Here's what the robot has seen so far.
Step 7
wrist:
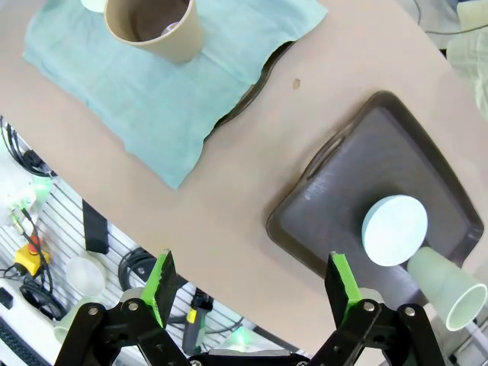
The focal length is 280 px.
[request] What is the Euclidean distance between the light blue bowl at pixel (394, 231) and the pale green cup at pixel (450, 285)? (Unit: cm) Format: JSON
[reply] {"answer_cm": 12.8}
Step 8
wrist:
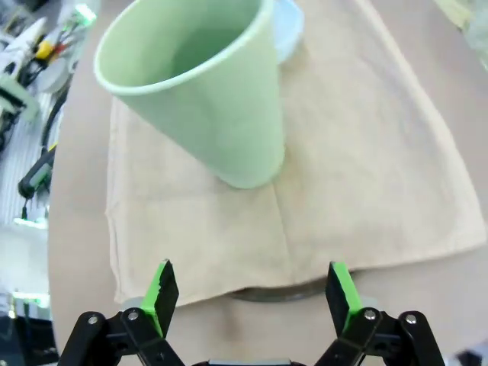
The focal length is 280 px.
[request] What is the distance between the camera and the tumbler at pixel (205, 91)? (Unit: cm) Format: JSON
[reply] {"answer_cm": 10.1}
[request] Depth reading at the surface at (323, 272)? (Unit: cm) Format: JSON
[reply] {"answer_cm": 19.9}
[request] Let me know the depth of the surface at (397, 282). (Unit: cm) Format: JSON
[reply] {"answer_cm": 19.2}
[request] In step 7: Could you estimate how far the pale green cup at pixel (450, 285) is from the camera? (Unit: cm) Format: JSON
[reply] {"answer_cm": 32.0}
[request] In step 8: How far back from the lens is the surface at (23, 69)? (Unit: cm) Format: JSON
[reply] {"answer_cm": 63.2}
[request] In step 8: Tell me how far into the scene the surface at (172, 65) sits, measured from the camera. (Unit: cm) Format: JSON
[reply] {"answer_cm": 15.8}
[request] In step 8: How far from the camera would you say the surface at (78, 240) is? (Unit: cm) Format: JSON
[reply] {"answer_cm": 27.8}
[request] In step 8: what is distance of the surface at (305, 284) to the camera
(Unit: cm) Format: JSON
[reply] {"answer_cm": 18.2}
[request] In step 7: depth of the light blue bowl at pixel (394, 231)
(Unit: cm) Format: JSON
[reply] {"answer_cm": 37.8}
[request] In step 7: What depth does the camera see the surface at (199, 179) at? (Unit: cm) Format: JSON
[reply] {"answer_cm": 40.7}
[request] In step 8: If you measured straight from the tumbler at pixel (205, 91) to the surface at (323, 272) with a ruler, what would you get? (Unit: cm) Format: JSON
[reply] {"answer_cm": 15.9}
